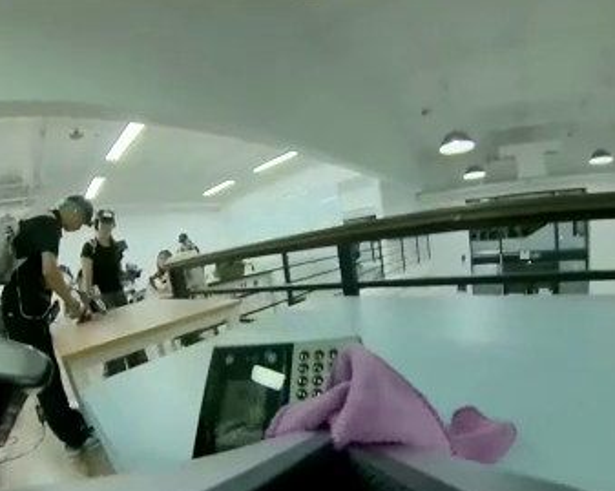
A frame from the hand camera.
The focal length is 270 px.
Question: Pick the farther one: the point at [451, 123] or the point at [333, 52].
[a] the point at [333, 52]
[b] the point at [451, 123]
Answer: b

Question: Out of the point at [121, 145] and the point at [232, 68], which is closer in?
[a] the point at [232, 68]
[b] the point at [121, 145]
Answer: a

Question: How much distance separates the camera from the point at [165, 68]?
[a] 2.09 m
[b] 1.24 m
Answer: a

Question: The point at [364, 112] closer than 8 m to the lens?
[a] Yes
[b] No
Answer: a

